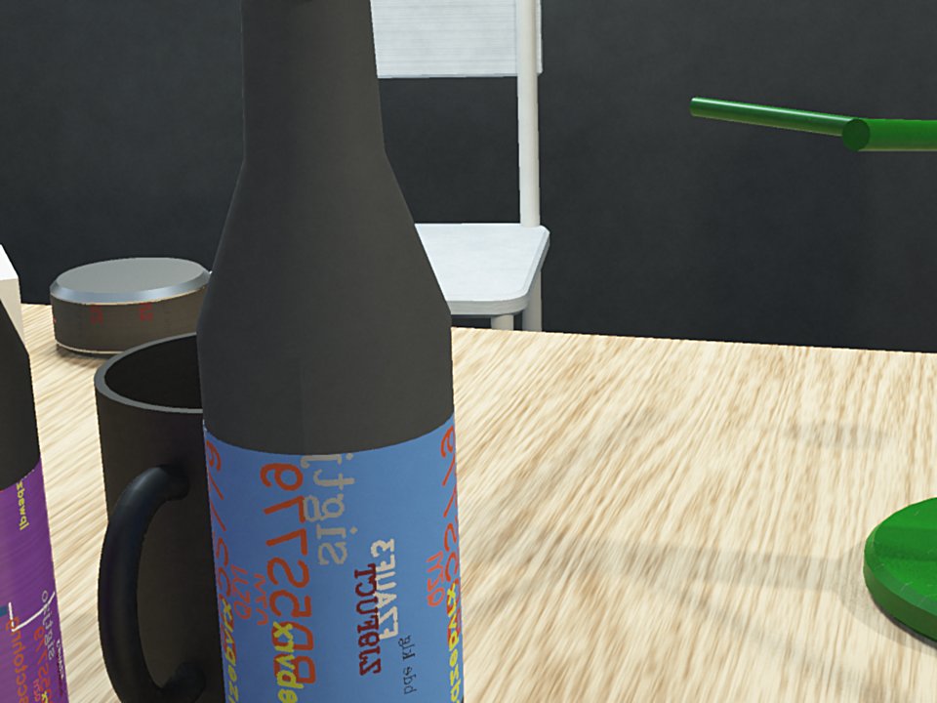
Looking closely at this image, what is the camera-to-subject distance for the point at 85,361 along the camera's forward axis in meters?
0.832

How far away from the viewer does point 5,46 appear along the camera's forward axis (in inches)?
123.79

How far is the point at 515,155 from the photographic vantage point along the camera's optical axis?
10.090 feet

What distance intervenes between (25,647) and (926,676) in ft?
0.897

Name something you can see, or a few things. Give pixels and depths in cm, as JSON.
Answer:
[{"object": "can", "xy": [126, 304], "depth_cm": 82.3}]

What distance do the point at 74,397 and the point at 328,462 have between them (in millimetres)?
444

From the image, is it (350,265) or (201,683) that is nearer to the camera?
(350,265)

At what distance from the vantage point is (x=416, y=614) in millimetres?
379

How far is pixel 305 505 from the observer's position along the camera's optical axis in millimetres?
363

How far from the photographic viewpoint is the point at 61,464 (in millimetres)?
689

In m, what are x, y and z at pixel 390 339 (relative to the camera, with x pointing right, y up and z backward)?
(-0.017, 0.003, -0.358)

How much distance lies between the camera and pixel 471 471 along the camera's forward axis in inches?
26.24

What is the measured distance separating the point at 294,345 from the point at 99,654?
210 mm

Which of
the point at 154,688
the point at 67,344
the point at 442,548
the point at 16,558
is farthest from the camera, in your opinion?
the point at 67,344

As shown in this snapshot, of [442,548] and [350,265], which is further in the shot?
[442,548]

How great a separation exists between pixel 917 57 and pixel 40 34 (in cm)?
165.4

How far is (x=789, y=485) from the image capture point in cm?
64.1

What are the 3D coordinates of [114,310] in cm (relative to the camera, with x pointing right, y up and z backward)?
(-18.0, 2.1, -82.4)
